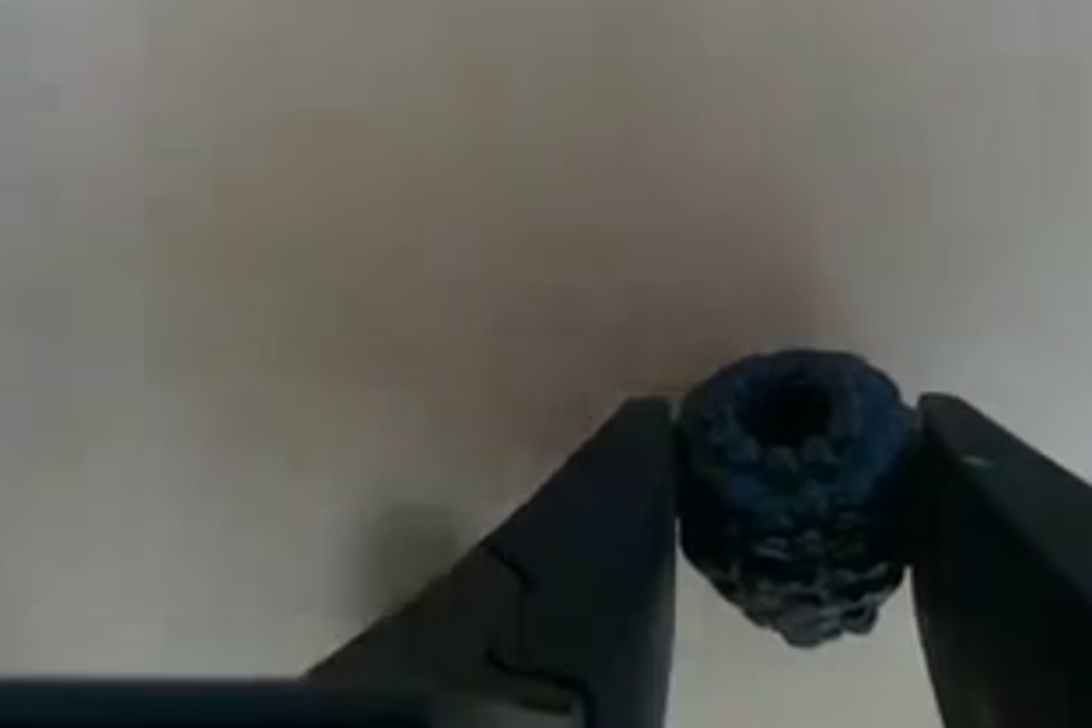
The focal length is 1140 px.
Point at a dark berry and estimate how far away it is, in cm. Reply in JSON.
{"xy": [789, 488], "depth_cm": 9.4}
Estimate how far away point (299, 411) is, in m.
0.098
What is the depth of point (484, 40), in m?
0.092
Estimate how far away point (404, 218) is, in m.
0.095
